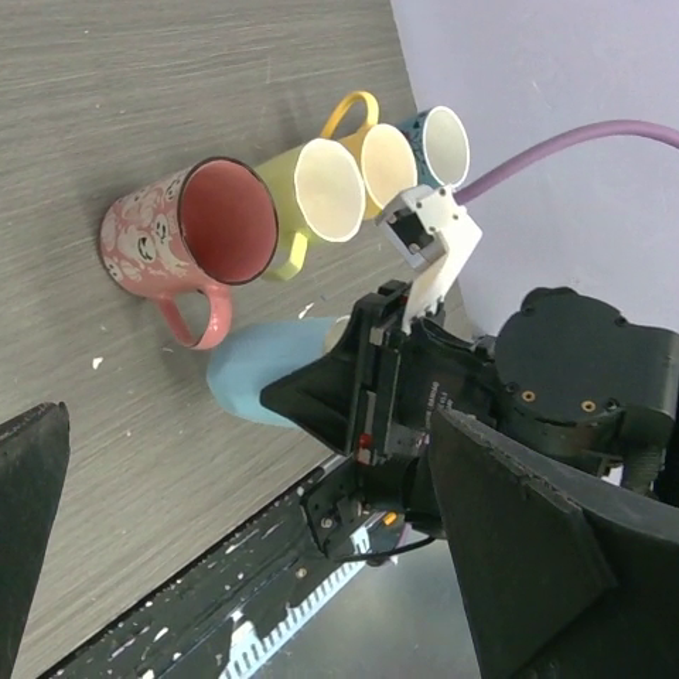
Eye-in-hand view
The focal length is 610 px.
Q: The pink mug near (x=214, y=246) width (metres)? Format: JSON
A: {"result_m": 0.123}
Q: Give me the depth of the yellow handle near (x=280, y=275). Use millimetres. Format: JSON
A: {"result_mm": 481}
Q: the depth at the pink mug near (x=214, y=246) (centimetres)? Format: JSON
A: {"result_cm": 48.0}
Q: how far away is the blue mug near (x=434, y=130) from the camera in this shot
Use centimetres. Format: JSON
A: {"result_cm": 60.4}
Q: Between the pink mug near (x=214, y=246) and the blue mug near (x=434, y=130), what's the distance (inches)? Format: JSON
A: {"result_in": 11.0}
